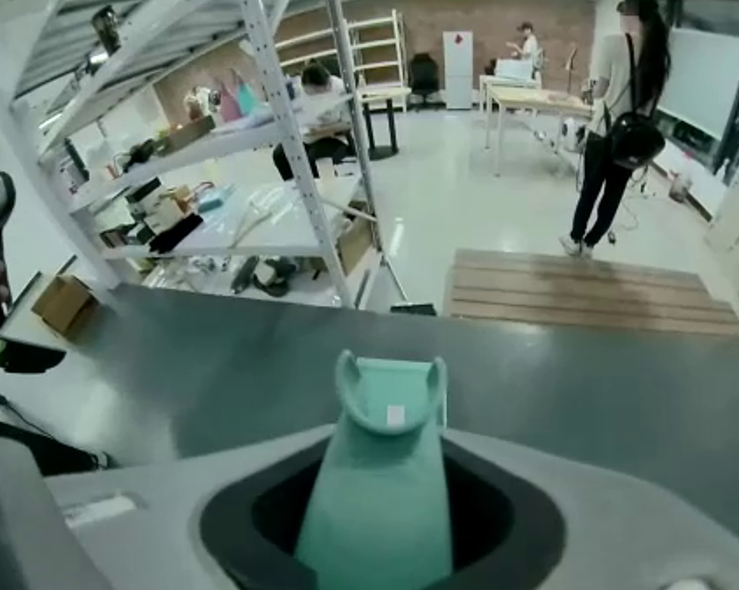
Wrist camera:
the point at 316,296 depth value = 4.6 feet
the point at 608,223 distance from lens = 4.2 feet
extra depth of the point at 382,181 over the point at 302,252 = 5.5 feet
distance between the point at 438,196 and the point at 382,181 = 2.3 feet
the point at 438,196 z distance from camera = 7.5 feet
